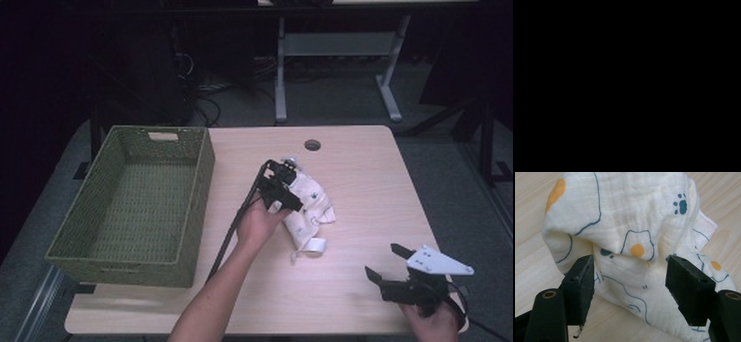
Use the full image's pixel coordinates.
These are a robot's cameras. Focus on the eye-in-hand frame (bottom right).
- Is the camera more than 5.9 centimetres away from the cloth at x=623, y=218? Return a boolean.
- True
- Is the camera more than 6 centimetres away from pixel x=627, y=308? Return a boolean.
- True
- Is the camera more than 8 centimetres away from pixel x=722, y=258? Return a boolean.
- True
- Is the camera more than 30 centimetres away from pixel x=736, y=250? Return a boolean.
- False
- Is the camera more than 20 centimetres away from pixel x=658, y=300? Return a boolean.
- False
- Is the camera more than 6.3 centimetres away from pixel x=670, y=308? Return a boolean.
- True
